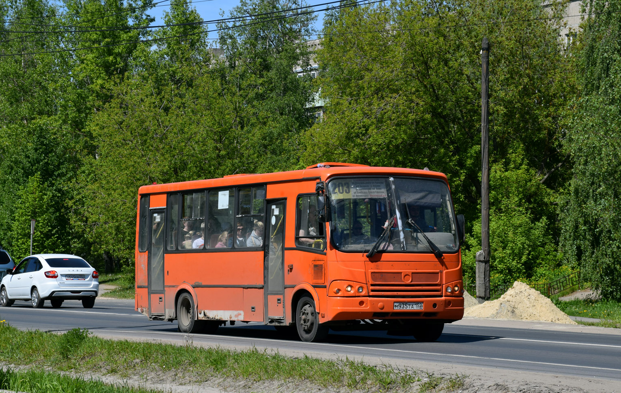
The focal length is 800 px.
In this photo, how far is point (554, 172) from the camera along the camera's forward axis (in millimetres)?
40094

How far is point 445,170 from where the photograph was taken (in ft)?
127

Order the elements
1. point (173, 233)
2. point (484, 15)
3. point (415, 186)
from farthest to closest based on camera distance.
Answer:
1. point (484, 15)
2. point (173, 233)
3. point (415, 186)

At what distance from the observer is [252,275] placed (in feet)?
50.7

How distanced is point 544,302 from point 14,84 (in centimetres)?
5531

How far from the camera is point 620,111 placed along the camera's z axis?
25.9 m

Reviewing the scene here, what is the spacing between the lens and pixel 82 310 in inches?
1012

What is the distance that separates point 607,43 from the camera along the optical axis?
27875 mm

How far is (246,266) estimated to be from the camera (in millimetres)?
15602

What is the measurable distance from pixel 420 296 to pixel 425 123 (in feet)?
85.7

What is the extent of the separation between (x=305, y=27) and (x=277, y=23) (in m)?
2.59

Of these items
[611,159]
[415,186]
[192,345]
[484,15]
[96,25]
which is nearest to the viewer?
[192,345]

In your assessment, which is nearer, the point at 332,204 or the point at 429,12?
the point at 332,204

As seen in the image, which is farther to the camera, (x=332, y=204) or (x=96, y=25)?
(x=96, y=25)

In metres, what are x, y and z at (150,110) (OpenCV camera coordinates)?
(-8.10, -4.34, 40.53)

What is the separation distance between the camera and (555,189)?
39.9 meters

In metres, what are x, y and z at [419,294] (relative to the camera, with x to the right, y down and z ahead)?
(1.85, 1.66, 13.56)

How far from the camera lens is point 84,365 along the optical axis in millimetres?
11031

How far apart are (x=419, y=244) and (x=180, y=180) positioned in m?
27.2

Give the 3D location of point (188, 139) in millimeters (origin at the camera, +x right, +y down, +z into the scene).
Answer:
(-6060, -2804, 39656)

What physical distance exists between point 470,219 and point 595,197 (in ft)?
42.4

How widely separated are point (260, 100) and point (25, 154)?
1929cm

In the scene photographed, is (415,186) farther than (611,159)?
No
